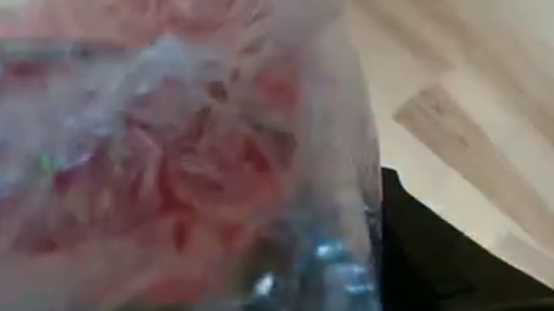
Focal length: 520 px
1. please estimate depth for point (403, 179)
roughly 0.297 m
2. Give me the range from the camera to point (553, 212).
roughly 0.313 m
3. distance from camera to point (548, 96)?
roughly 0.267 m
